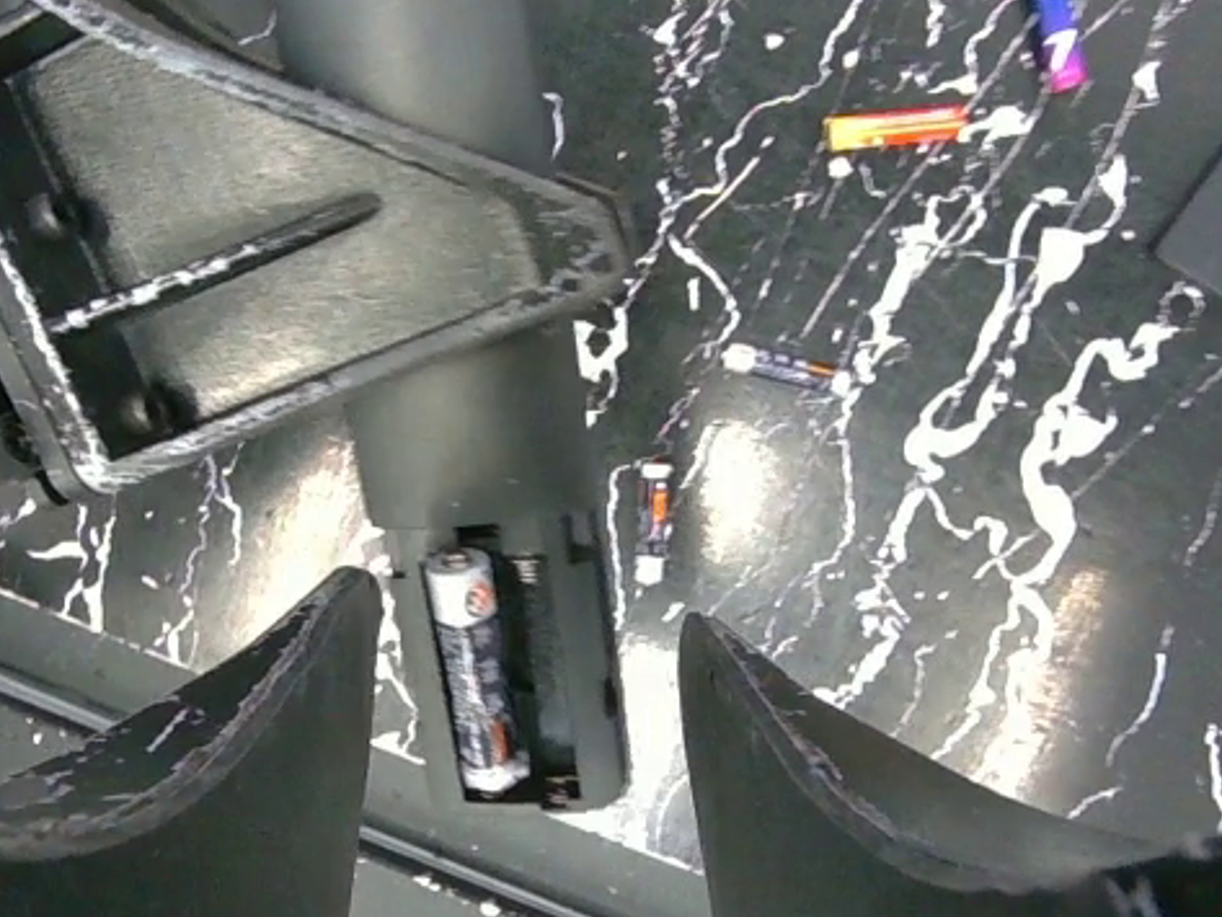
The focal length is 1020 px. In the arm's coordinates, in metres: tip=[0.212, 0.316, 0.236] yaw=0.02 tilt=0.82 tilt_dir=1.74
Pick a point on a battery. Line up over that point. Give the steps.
Battery: at (492, 763)
Going straight down, the gripper lands at: (540, 628)
Offset right in the image ≈ -0.009 m
Offset up in the image ≈ -0.024 m
Image right, in the arm's axes = (cos(yaw), sin(yaw)) = (cos(0.02), sin(0.02)) = (1.000, 0.020)
Image up, in the arm's axes = (-sin(yaw), cos(yaw)) = (-0.020, 1.000)
Move = offset right × image right + offset up × image up = -0.009 × (1.000, 0.020) + (-0.024) × (-0.020, 1.000) = (-0.009, -0.024) m
Target = tip + move = (0.212, 0.316) + (-0.009, -0.024) = (0.203, 0.292) m
Distance to move = √((-0.009)² + (-0.024)²) = 0.026 m
Lined up to begin with (within 0.02 m)? 0.026 ≥ 0.02, so no
